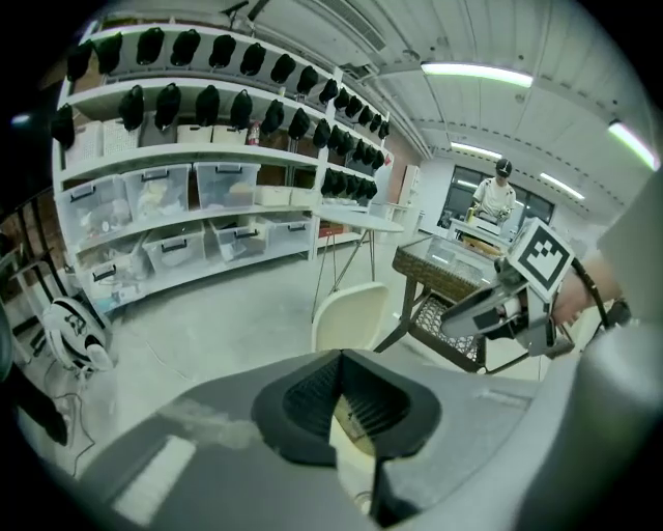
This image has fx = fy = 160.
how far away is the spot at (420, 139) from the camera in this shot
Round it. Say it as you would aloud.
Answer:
two hundred seventy-six centimetres
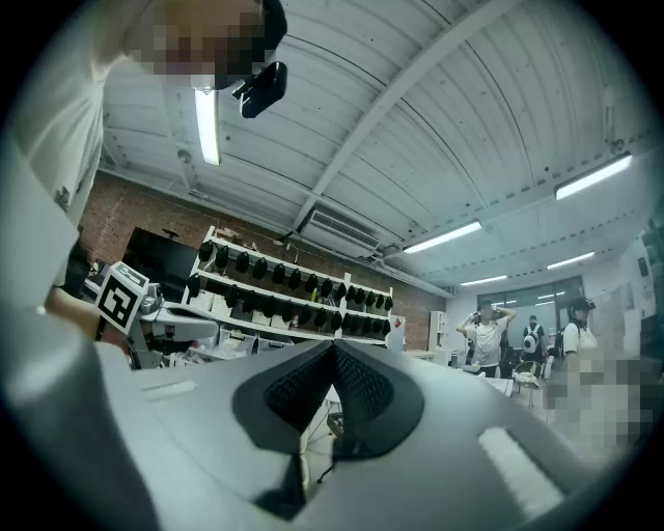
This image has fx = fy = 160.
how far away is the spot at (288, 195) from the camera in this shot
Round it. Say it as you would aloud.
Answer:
two hundred twenty-two centimetres
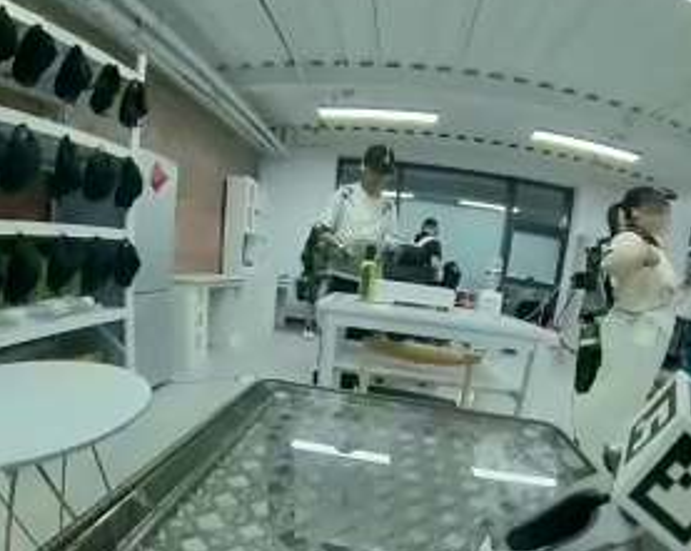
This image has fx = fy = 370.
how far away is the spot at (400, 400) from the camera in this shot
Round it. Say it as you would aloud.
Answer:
seventy-four centimetres
